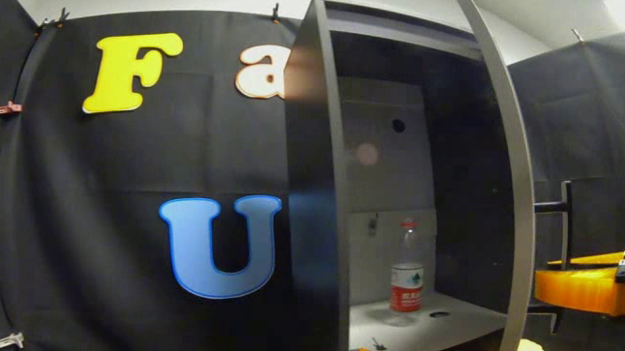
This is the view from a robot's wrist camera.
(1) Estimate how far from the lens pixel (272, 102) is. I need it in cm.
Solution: 93.2cm.
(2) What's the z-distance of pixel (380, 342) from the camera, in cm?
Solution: 44.1cm.
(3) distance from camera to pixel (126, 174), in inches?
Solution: 28.2in.
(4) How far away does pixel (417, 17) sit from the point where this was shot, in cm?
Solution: 48.4cm.
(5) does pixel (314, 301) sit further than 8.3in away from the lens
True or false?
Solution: True.
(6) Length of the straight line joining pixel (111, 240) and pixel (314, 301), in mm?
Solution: 564mm.
